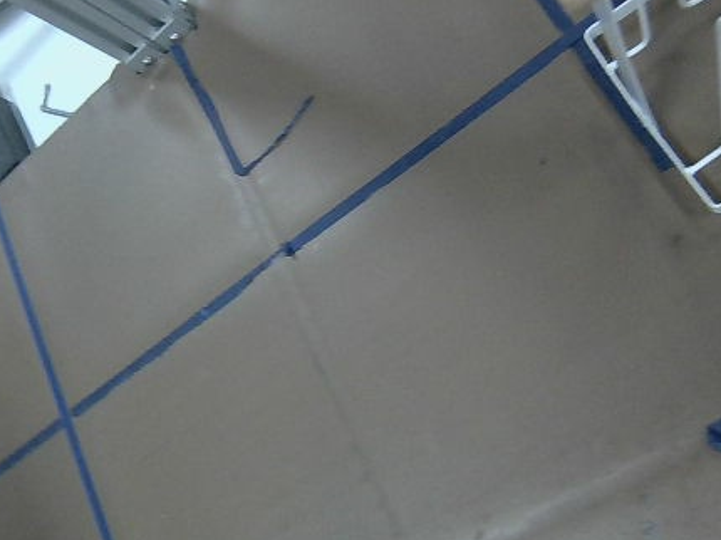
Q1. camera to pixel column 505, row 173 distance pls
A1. approximately 49.3cm

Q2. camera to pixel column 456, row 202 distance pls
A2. approximately 50.6cm

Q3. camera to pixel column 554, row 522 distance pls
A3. approximately 44.6cm

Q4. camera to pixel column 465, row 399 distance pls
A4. approximately 48.2cm

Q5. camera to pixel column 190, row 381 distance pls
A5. approximately 58.2cm

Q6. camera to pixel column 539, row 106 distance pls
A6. approximately 49.0cm

